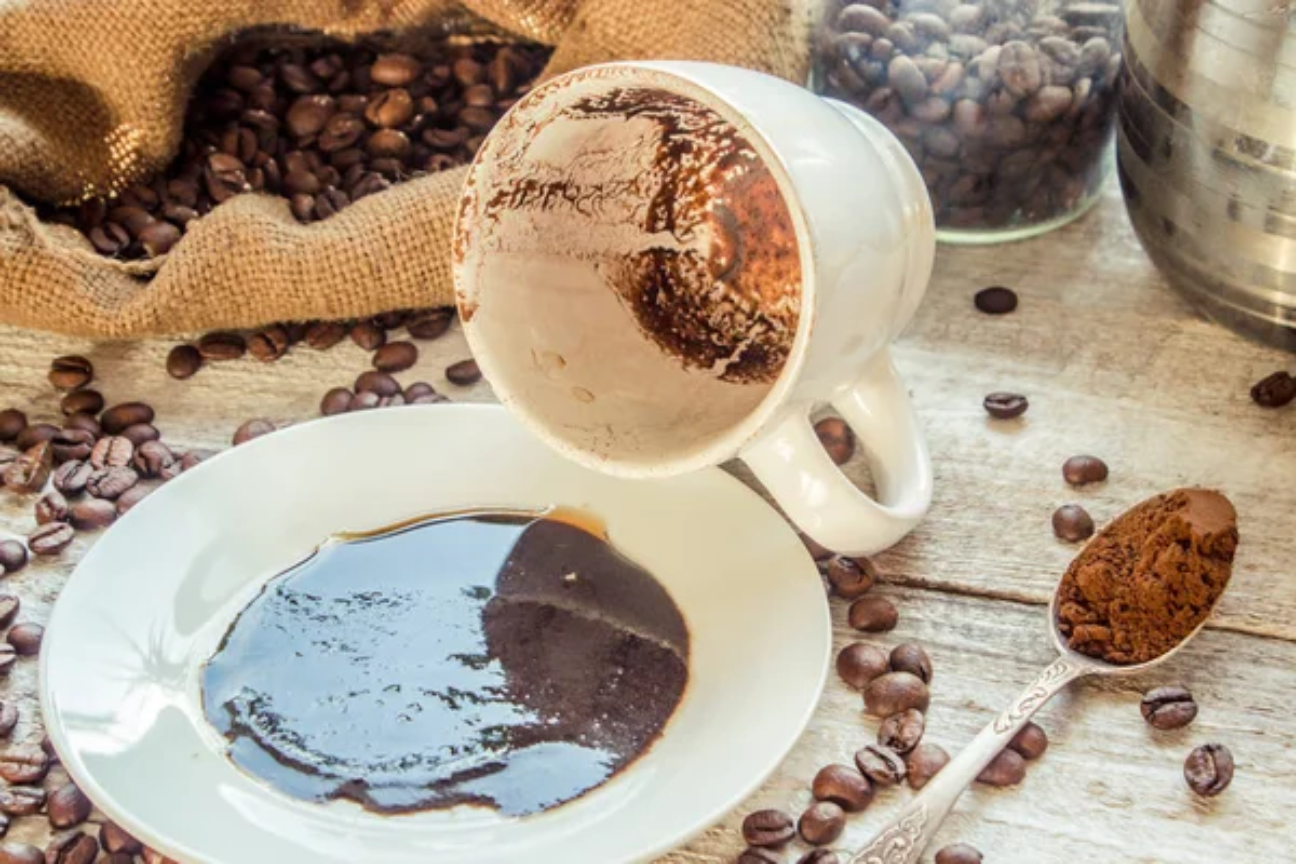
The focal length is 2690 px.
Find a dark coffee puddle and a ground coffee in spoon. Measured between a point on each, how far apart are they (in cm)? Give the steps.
Dark coffee puddle: pixel (450, 668), depth ≈ 44.9 cm
Ground coffee in spoon: pixel (1150, 577), depth ≈ 45.7 cm
Gap in the image plane ≈ 11.9 cm
Depth gap = 45.7 - 44.9 = 0.8 cm
Straight-line distance = √(gap in the image plane² + depth gap²) = √(11.9² + 0.8²) = 11.9 cm
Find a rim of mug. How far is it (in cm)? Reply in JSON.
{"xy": [806, 264], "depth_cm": 42.3}
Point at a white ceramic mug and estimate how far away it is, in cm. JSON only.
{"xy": [623, 363], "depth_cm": 47.5}
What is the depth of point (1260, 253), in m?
0.501
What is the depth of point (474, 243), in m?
0.463
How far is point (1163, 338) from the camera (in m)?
0.541
